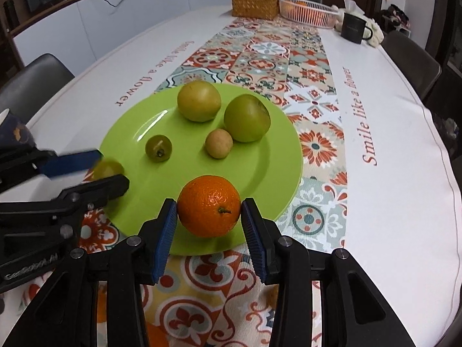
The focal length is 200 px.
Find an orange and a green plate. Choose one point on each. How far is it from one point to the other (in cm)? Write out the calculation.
Orange: at (209, 205), depth ≈ 11.2 cm
Green plate: at (280, 160), depth ≈ 18.4 cm
Offset in the image plane ≈ 7.2 cm
Depth offset = 18.4 - 11.2 = 7.2 cm
Total distance = √(offset in the image plane² + depth offset²) = √(7.2² + 7.2²) = 10.2 cm
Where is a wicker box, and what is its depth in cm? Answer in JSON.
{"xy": [255, 4], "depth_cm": 55.0}
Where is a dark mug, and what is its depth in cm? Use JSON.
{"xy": [353, 26], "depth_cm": 43.2}
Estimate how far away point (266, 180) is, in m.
0.174
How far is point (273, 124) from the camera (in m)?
0.213
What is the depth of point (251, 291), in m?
0.125
